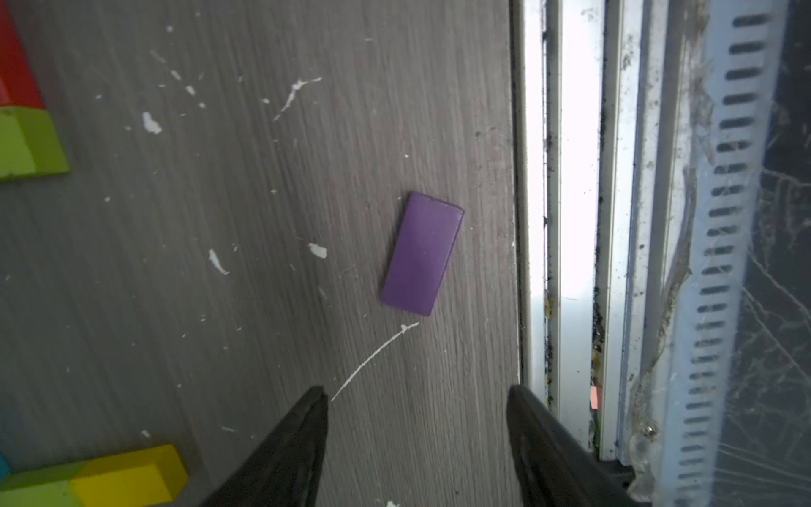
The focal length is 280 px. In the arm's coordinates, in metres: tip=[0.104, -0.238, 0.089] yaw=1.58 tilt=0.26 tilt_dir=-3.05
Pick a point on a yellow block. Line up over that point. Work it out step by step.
Yellow block: at (142, 478)
Going straight down, the gripper lands at: (415, 314)
Offset right in the image ≈ -0.180 m
Offset up in the image ≈ -0.109 m
Image right, in the arm's axes = (cos(yaw), sin(yaw)) = (cos(1.58), sin(1.58)) = (-0.009, 1.000)
Image up, in the arm's axes = (-sin(yaw), cos(yaw)) = (-1.000, -0.009)
Move = offset right × image right + offset up × image up = -0.180 × (-0.009, 1.000) + (-0.109) × (-1.000, -0.009) = (0.111, -0.179) m
Goal = tip + move = (0.104, -0.238) + (0.111, -0.179) = (0.215, -0.417) m
Distance to move = √(0.111² + (-0.179)²) = 0.211 m
Lined up before moving (within 0.02 m)? 0.211 ≥ 0.02, so no
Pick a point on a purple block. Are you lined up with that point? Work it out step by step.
Purple block: at (432, 219)
Going straight down, the gripper lands at: (415, 314)
Offset right in the image ≈ 0.008 m
Offset up in the image ≈ 0.051 m
Image right, in the arm's axes = (cos(yaw), sin(yaw)) = (cos(1.58), sin(1.58)) = (-0.009, 1.000)
Image up, in the arm's axes = (-sin(yaw), cos(yaw)) = (-1.000, -0.009)
Move = offset right × image right + offset up × image up = 0.008 × (-0.009, 1.000) + 0.051 × (-1.000, -0.009) = (-0.051, 0.008) m
Goal = tip + move = (0.104, -0.238) + (-0.051, 0.008) = (0.053, -0.230) m
Distance to move = √((-0.051)² + 0.008²) = 0.052 m
Lined up (within 0.02 m)? 0.052 ≥ 0.02, so no
